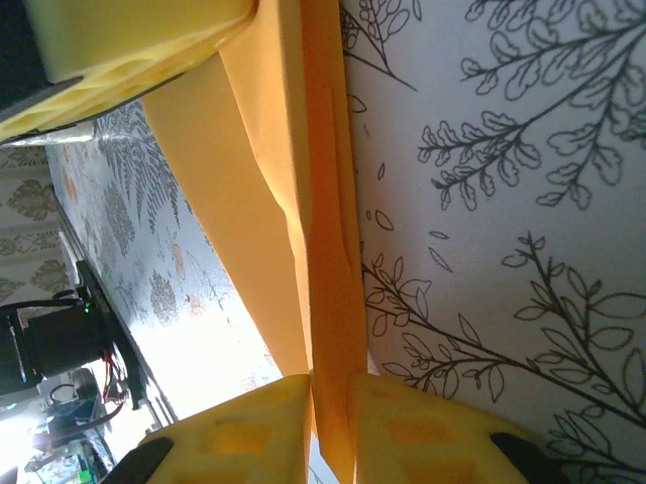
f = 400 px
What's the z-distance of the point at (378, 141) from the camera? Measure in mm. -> Close to 75 millimetres.
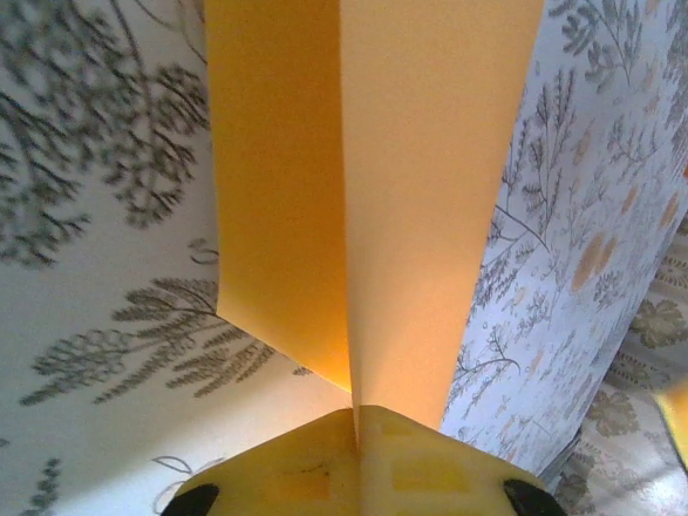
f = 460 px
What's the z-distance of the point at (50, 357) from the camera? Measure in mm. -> Close to 65 millimetres.
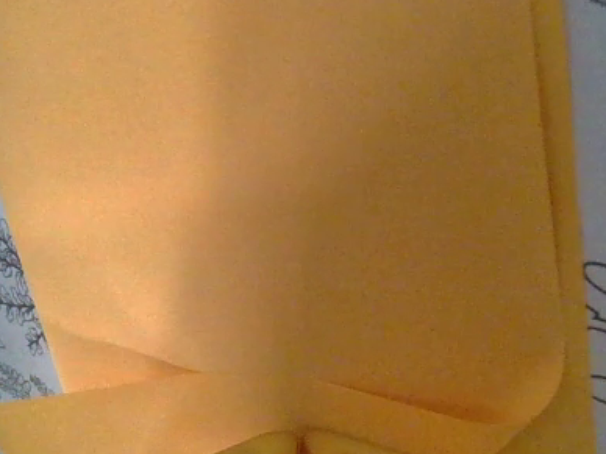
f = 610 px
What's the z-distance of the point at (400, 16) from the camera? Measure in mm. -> Close to 63 millimetres.
